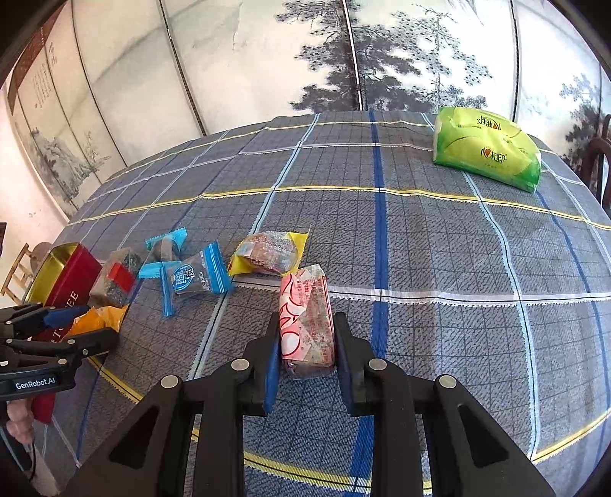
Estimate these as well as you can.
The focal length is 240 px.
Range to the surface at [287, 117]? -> 417 mm.
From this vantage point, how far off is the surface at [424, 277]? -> 137 mm.
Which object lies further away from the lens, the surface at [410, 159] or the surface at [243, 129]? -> The surface at [243, 129].
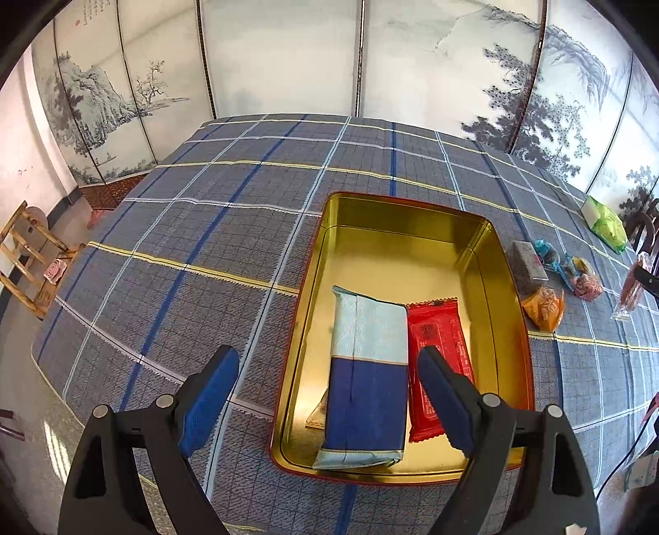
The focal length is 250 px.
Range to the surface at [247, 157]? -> 384 mm.
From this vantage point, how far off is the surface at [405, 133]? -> 463 mm.
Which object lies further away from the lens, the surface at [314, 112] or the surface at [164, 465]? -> The surface at [314, 112].
